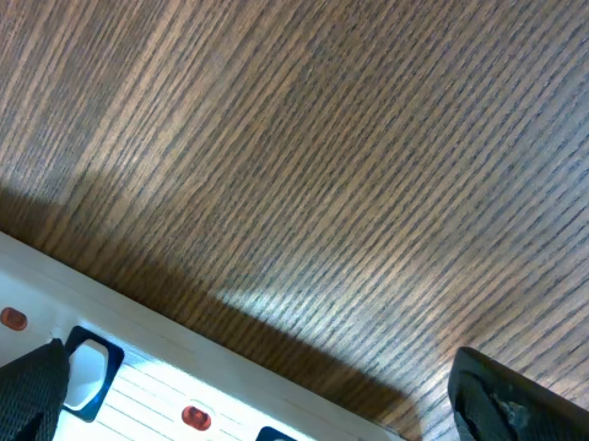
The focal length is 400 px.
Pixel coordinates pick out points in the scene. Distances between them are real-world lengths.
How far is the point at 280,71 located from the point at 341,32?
0.016 meters

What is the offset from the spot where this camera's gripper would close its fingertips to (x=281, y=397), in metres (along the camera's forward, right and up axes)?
(0.011, 0.005, -0.012)

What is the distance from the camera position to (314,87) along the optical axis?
0.311 ft

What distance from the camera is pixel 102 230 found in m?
0.111

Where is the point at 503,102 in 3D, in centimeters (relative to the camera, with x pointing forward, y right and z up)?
(9.1, 4.5, 2.6)

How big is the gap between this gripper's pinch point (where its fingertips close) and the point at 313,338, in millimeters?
21

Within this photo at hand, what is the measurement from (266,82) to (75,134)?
0.182 ft

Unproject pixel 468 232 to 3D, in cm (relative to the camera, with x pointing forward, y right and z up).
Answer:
(9.8, 4.1, -0.3)

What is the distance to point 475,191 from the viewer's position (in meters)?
0.096

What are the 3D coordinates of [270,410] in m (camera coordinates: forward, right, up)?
(0.098, -0.006, -0.047)

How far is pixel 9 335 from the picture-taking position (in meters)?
0.097

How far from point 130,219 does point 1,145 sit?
45 mm

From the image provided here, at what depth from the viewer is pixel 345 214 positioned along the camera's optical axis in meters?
0.101

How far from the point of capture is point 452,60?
9.0 cm

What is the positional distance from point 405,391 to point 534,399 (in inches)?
1.69

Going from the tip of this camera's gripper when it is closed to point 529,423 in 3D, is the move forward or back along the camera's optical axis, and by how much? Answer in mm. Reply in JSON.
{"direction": "back", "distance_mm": 22}

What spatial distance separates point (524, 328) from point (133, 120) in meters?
0.112

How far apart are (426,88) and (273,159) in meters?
0.039

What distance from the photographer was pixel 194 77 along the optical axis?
0.098 m

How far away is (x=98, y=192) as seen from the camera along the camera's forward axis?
0.355 feet

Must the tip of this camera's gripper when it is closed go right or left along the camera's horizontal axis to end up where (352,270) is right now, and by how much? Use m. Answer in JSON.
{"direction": "right", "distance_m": 0.024}

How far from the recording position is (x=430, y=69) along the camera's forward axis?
3.57 inches
